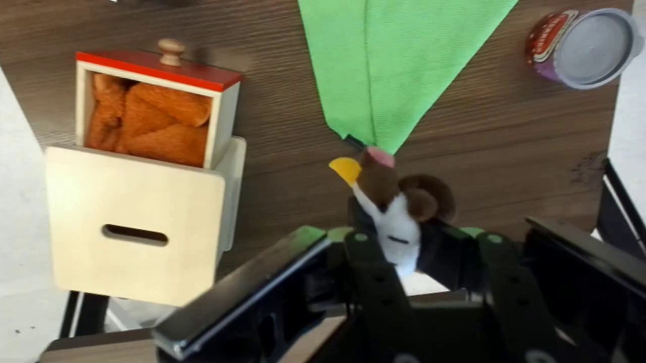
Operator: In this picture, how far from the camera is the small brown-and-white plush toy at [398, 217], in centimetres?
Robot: 15.1 centimetres
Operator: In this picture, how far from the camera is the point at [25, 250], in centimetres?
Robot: 122.0 centimetres
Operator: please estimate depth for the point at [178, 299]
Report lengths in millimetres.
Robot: 359 millimetres
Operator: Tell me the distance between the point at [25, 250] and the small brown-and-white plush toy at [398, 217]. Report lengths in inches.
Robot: 58.5 inches
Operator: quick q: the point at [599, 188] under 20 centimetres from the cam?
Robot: nope
